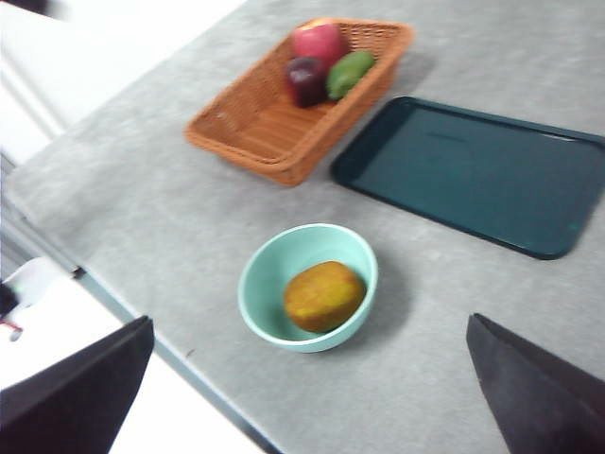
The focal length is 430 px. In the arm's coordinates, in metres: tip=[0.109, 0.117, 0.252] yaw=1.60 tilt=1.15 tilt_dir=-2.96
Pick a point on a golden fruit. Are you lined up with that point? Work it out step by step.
Golden fruit: pixel (323, 296)
Spot straight below the gripper: below the picture
Error right in the picture ~ -0.049 m
Error up in the picture ~ 0.141 m
Picture right, in the arm's axes = (cos(yaw), sin(yaw)) = (cos(1.60), sin(1.60)) = (-0.029, 1.000)
Picture up, in the arm's axes = (-sin(yaw), cos(yaw)) = (-1.000, -0.029)
Move = error right * picture right + error up * picture up = -0.049 * (-0.029, 1.000) + 0.141 * (-1.000, -0.029) = (-0.140, -0.053) m
Goal = tip + move = (0.109, 0.117) + (-0.140, -0.053) = (-0.031, 0.064) m
Length of the move = sqrt((-0.140)**2 + (-0.053)**2) = 0.150 m
Lined up (within 0.02 m)? 0.150 >= 0.02, so no
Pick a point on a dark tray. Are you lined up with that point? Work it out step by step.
Dark tray: pixel (473, 170)
Spot straight below the gripper: below the picture
Error right in the picture ~ 0.109 m
Error up in the picture ~ 0.295 m
Picture right, in the arm's axes = (cos(yaw), sin(yaw)) = (cos(1.60), sin(1.60)) = (-0.029, 1.000)
Picture up, in the arm's axes = (-sin(yaw), cos(yaw)) = (-1.000, -0.029)
Move = error right * picture right + error up * picture up = 0.109 * (-0.029, 1.000) + 0.295 * (-1.000, -0.029) = (-0.298, 0.100) m
Goal = tip + move = (0.109, 0.117) + (-0.298, 0.100) = (-0.189, 0.217) m
Length of the move = sqrt((-0.298)**2 + 0.100**2) = 0.314 m
Lined up (within 0.02 m)? 0.314 >= 0.02, so no
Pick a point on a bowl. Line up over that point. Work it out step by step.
Bowl: pixel (275, 285)
Spot straight below the gripper: below the picture
Error right in the picture ~ -0.100 m
Error up in the picture ~ 0.173 m
Picture right, in the arm's axes = (cos(yaw), sin(yaw)) = (cos(1.60), sin(1.60)) = (-0.029, 1.000)
Picture up, in the arm's axes = (-sin(yaw), cos(yaw)) = (-1.000, -0.029)
Move = error right * picture right + error up * picture up = -0.100 * (-0.029, 1.000) + 0.173 * (-1.000, -0.029) = (-0.170, -0.105) m
Goal = tip + move = (0.109, 0.117) + (-0.170, -0.105) = (-0.061, 0.012) m
Length of the move = sqrt((-0.170)**2 + (-0.105)**2) = 0.200 m
Lined up to begin with (within 0.02 m)? 0.200 >= 0.02, so no
